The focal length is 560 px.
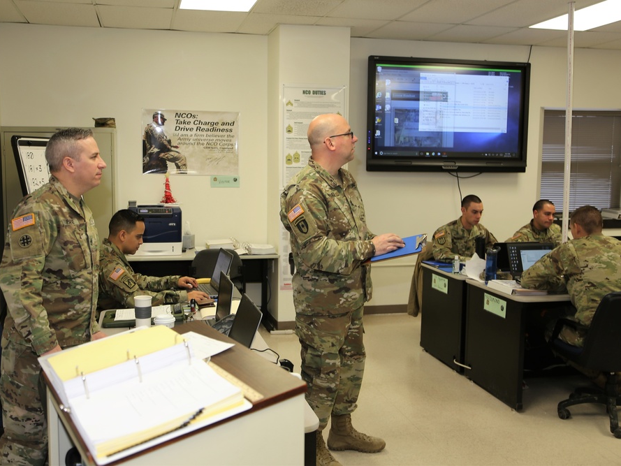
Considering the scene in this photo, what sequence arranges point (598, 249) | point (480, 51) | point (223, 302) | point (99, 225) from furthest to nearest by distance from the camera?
point (480, 51), point (99, 225), point (598, 249), point (223, 302)

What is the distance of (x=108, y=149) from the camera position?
4.90 m

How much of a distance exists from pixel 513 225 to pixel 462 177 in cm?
83

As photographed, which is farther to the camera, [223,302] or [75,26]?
[75,26]

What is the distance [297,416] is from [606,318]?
244 centimetres

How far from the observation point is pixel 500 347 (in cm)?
371

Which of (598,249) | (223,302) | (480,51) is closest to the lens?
(223,302)

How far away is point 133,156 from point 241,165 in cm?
105

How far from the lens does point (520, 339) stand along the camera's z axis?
11.5 feet

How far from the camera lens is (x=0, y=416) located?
234cm

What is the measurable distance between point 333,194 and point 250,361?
127 centimetres

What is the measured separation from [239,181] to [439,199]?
84.4 inches

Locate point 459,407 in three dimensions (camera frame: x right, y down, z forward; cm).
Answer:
(97, 114, 366)

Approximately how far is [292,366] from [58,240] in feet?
3.67

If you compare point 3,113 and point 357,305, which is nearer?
point 357,305

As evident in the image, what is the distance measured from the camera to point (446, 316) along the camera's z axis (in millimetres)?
4409

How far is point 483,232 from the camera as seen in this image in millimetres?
5136

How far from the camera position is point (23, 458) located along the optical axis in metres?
2.07

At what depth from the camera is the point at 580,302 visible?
133 inches

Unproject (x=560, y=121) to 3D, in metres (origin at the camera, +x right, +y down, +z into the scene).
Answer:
(2.84, -1.27, 6.38)

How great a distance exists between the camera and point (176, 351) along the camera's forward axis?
4.72 feet

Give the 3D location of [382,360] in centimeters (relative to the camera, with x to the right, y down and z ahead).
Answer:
(59, 104, 457)

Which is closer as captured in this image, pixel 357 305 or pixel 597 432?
pixel 357 305
